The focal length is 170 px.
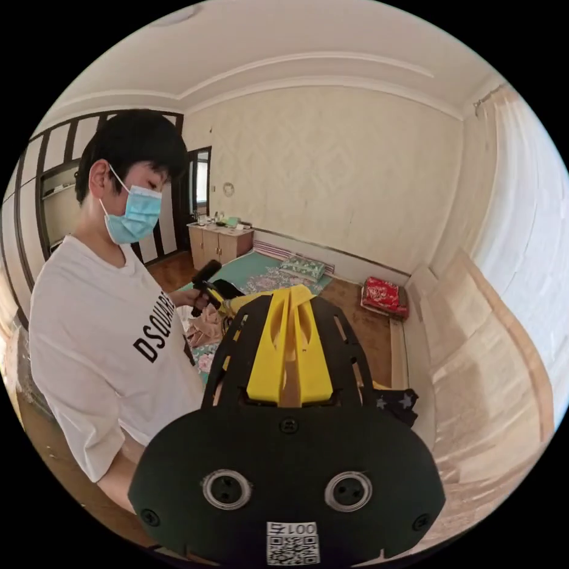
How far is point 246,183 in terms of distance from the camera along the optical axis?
2.64 meters

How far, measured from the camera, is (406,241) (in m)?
1.94

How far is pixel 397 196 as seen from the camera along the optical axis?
176.0 cm

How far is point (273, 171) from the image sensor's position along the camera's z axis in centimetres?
235.5

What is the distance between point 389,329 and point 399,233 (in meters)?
1.29

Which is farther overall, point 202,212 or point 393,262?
point 202,212

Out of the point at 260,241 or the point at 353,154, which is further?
the point at 260,241

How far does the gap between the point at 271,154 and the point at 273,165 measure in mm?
193

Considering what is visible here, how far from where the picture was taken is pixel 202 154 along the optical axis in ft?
8.93

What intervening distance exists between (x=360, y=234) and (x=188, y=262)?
141.51 inches

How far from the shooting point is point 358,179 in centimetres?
189.1

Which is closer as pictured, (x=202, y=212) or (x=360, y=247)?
(x=360, y=247)

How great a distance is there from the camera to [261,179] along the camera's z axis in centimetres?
249.7

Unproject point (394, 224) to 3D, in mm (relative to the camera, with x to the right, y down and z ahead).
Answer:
(1462, -821, 1929)

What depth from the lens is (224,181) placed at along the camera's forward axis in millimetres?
2793

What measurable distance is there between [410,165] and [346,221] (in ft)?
3.95

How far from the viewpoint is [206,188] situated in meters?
3.01

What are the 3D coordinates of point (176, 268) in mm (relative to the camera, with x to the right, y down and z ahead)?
(-2355, -360, 3284)

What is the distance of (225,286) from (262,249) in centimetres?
122.5

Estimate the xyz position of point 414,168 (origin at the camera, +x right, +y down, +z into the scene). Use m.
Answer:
(1.642, -1.493, 1.485)

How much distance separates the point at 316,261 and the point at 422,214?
5.505 ft
